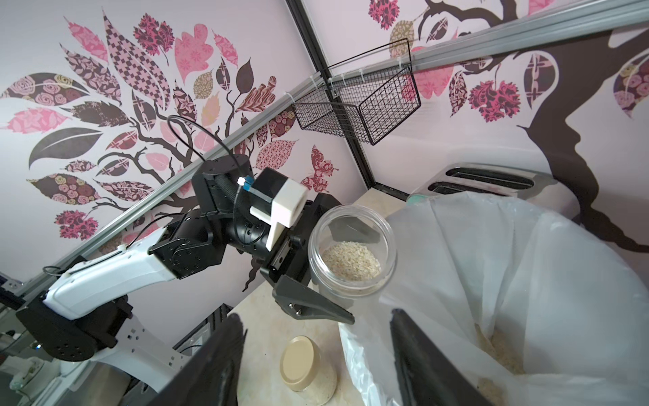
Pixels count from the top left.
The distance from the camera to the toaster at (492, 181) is eighteen inches.
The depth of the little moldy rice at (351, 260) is nine inches.
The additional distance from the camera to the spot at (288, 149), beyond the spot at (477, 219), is nineteen inches.
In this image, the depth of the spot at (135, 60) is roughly twenty-two inches.
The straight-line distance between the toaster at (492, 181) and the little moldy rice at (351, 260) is sixteen inches.
